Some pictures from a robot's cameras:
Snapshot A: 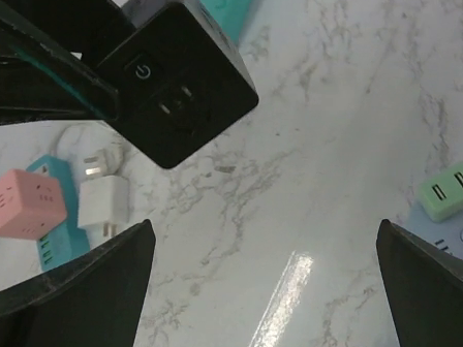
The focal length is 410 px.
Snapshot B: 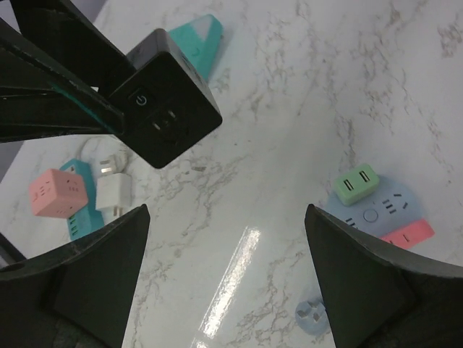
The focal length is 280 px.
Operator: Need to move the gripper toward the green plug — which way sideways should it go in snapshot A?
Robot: right
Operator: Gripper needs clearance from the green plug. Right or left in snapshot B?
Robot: left
